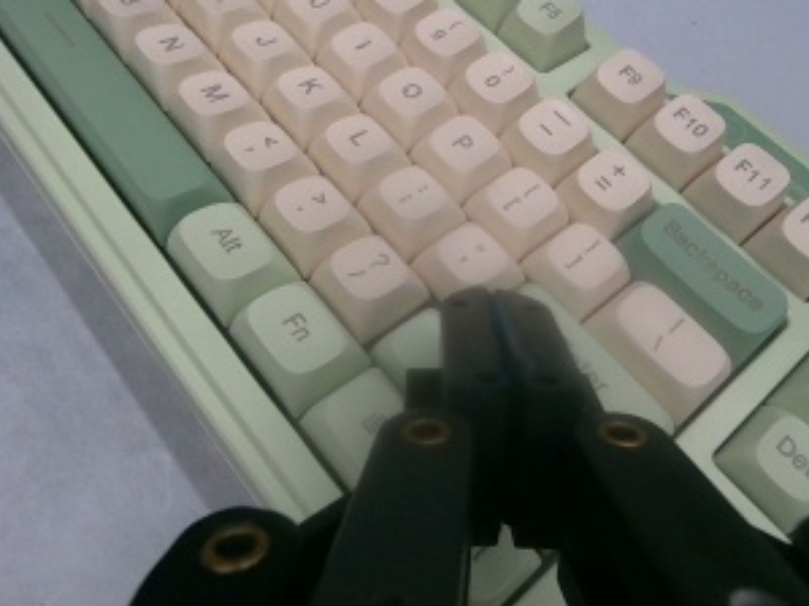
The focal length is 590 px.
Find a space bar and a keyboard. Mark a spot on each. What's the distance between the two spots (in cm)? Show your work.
Space bar: pixel (163, 182), depth ≈ 11.8 cm
Keyboard: pixel (312, 160), depth ≈ 13.1 cm
Gap in the image plane ≈ 2.8 cm
Depth gap = 13.1 - 11.8 = 1.3 cm
Distance = sqrt(gap in the image plane^2 + depth gap^2) = sqrt(2.8^2 + 1.3^2) = 3.1 cm
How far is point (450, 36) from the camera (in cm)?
14.5
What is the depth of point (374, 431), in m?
0.098
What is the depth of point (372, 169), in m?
0.127
